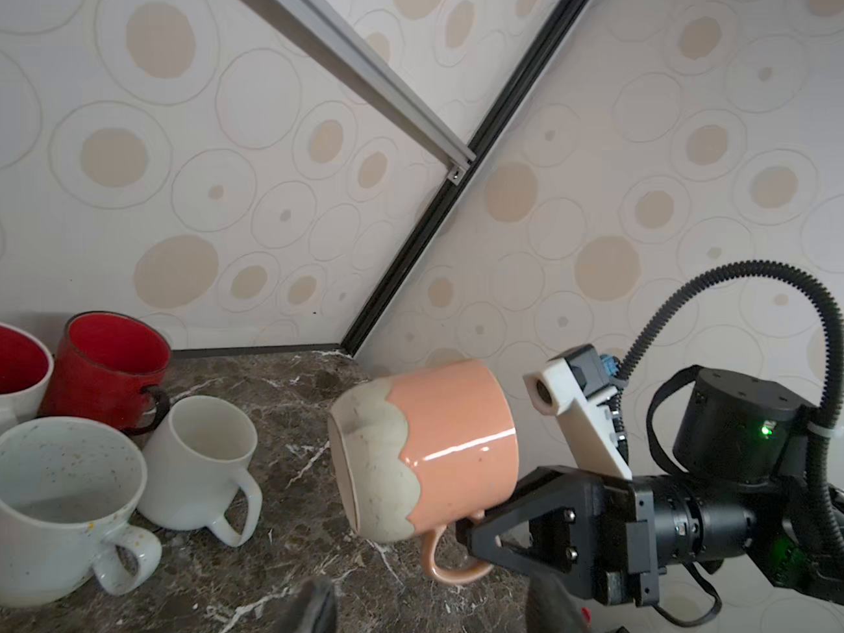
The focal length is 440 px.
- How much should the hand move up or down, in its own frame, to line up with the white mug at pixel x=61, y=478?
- 14.6 cm down
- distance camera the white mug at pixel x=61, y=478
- 34.0 cm
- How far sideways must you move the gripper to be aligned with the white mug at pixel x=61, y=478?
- 28.5 cm left
